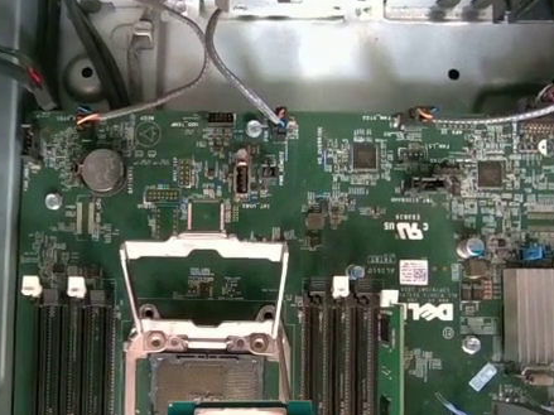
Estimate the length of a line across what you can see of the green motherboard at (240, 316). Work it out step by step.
True span ≈ 22.5 cm
Opposite edges: (17, 311), (504, 324)
Span in the image = sqrt((504 - 17)^2 + (324 - 311)^2) = 487 px
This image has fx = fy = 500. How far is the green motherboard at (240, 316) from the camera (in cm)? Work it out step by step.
Distance = focal length * true span / span in the image = 500 * 22.5 / 487 = 23.1 cm
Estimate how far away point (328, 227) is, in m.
0.233
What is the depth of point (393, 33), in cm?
25.2
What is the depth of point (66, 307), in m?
0.228
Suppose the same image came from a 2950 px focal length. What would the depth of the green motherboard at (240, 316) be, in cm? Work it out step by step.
Distance = focal length * true span / span in the image = 2950 * 22.5 / 487 = 136.3 cm
